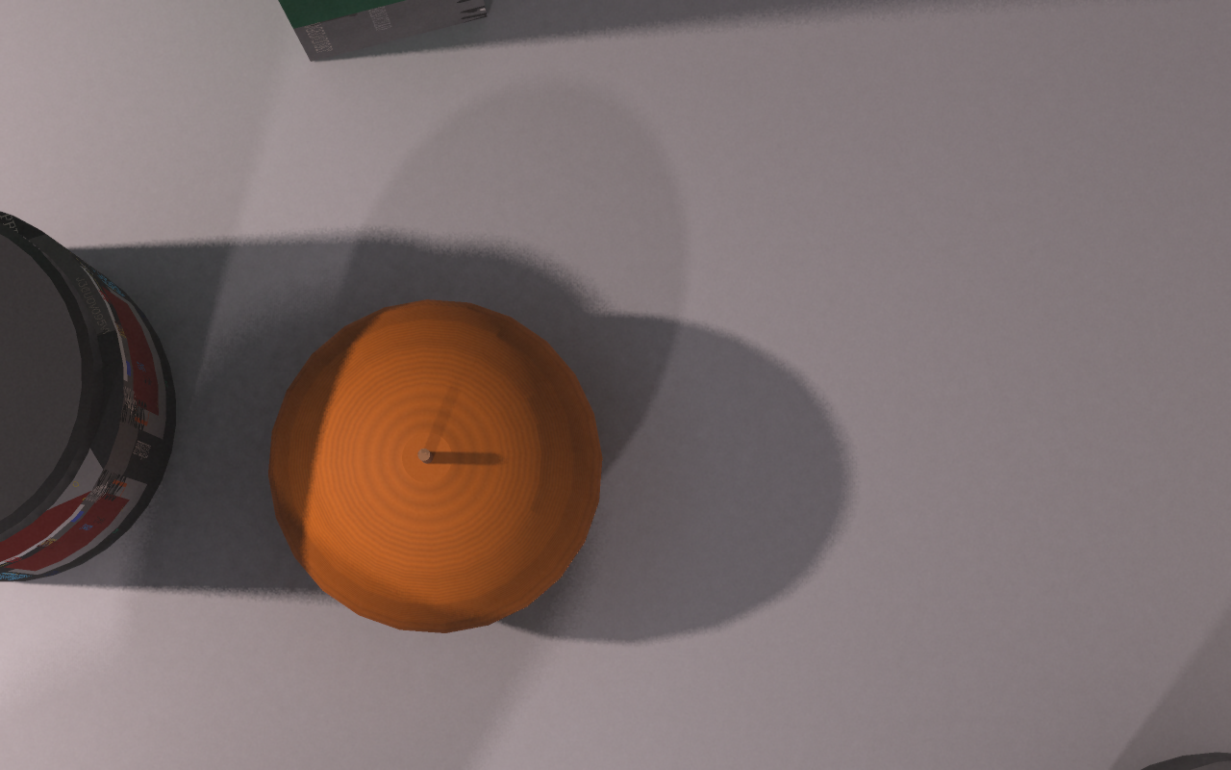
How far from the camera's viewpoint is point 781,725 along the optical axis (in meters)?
0.694

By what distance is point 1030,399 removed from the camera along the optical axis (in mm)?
700

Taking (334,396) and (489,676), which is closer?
(334,396)

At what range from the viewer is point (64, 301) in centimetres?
60.2

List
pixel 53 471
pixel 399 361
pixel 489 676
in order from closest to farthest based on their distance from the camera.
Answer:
pixel 53 471 < pixel 399 361 < pixel 489 676

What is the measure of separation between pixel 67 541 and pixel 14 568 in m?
0.012

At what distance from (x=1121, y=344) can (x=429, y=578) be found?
0.568 ft

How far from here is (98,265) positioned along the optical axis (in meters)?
0.703

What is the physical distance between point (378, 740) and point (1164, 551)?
0.182 m

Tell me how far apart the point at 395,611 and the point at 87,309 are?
92mm

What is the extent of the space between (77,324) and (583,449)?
0.112m

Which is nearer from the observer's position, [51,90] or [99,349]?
[99,349]

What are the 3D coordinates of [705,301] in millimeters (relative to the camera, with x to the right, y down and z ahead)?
(20, -19, 702)

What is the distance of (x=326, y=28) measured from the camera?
0.676 meters

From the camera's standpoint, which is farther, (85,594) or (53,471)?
(85,594)

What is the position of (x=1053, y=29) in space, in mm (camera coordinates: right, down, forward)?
(100, -81, 707)

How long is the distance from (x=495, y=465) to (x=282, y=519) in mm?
51

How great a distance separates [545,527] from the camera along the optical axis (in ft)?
2.108

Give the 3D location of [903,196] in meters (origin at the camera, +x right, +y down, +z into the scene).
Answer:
(0.066, -0.043, 0.704)

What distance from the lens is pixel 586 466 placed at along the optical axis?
651 millimetres

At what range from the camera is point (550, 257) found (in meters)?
0.703

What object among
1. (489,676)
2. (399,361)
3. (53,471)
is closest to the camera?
(53,471)

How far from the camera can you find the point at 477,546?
2.088ft
